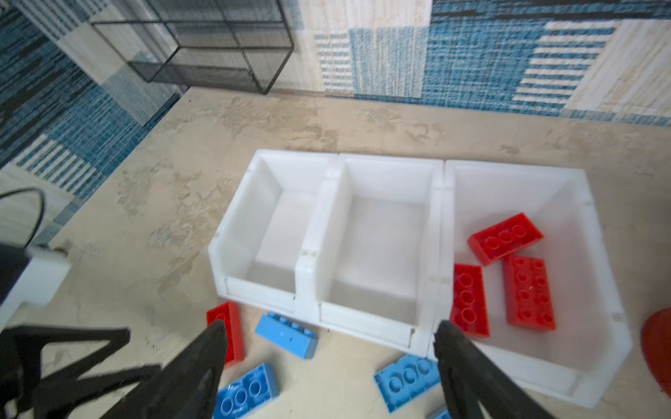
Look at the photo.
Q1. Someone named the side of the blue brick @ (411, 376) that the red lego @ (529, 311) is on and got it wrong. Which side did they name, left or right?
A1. Left

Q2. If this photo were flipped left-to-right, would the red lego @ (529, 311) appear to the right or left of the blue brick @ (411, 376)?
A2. Left

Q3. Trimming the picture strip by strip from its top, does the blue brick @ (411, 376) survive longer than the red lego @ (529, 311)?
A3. Yes

